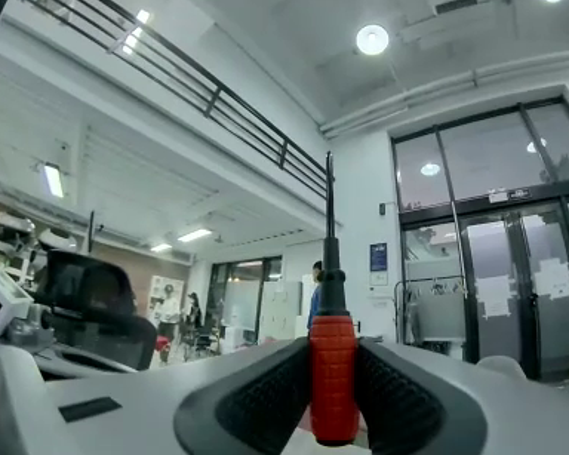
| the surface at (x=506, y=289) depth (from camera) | 2.08 m |
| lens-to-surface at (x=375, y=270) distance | 3.26 m |
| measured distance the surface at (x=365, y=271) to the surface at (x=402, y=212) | 1.22 m |
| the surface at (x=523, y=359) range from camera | 1.62 m |
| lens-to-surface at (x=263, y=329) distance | 4.03 m |
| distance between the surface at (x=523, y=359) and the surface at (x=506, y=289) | 1.02 m |
